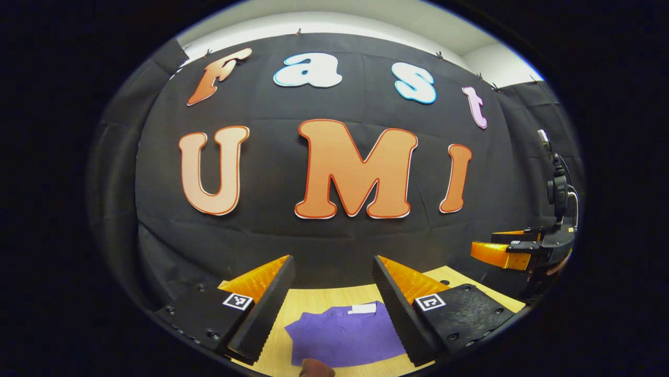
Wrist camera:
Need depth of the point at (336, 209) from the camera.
48.3 centimeters
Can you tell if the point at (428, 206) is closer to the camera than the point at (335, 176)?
No
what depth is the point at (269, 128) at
43.0 centimeters
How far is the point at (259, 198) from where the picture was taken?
46.9 centimeters
